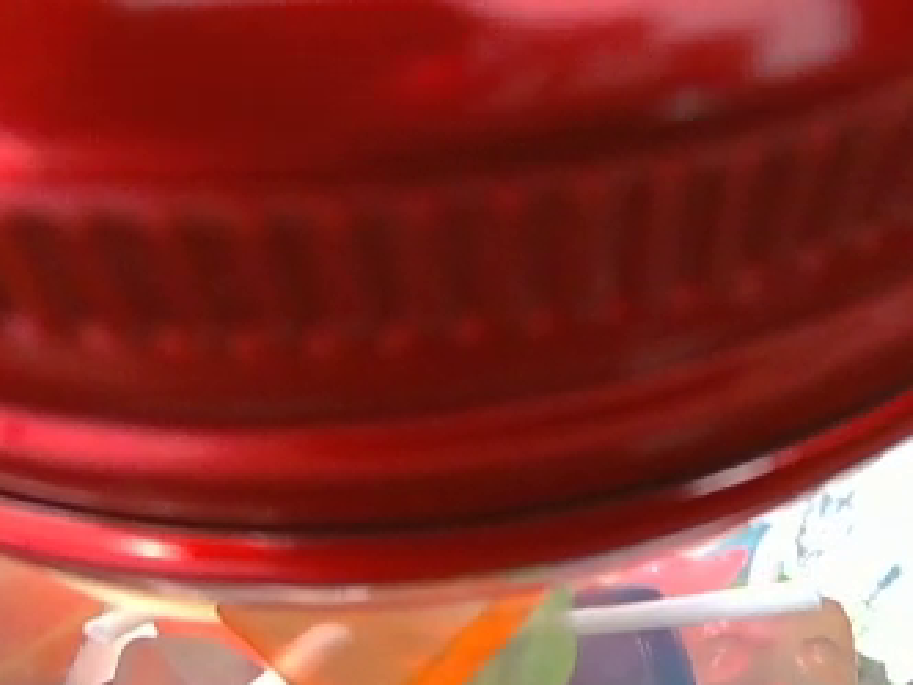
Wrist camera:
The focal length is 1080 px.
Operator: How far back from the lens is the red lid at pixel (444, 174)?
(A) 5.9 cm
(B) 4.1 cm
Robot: B
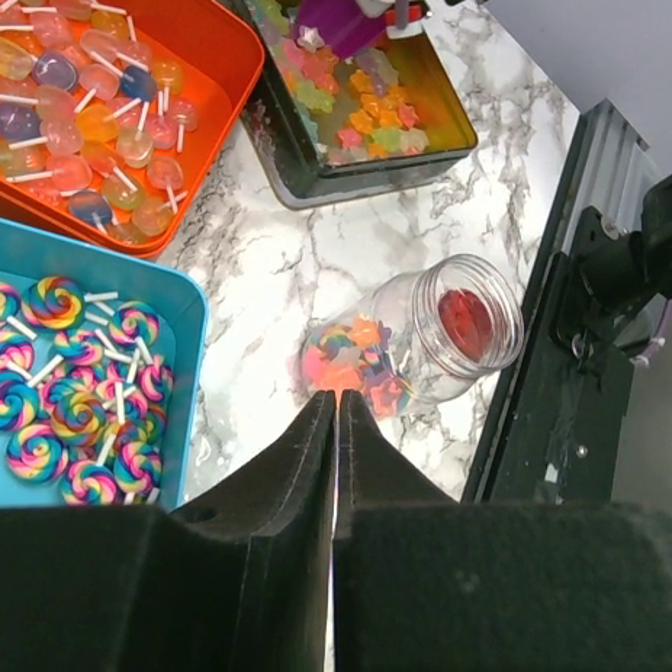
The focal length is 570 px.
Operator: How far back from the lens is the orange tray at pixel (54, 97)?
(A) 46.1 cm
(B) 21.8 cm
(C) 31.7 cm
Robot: C
